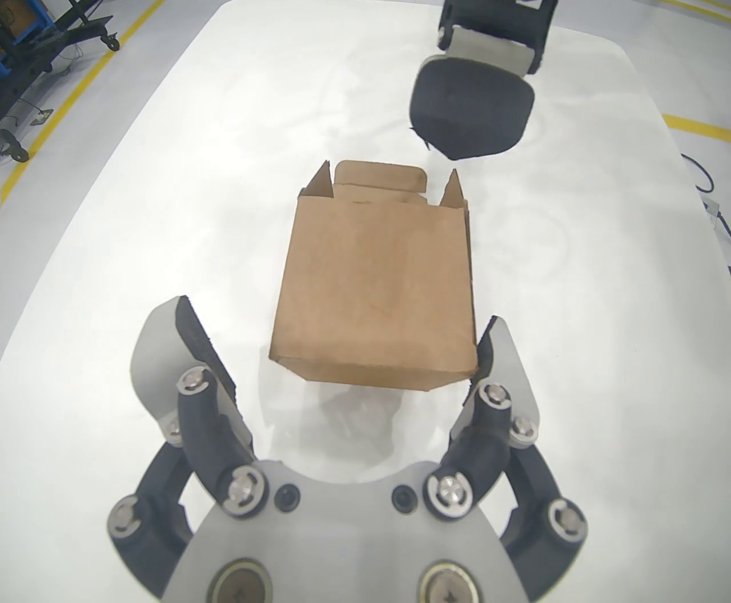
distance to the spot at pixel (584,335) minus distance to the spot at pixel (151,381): 4 inches
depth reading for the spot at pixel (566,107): 11 inches
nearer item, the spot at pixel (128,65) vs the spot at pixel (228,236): The spot at pixel (228,236)
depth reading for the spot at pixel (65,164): 46 inches
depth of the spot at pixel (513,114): 5 inches
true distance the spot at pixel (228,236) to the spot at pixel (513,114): 8 inches
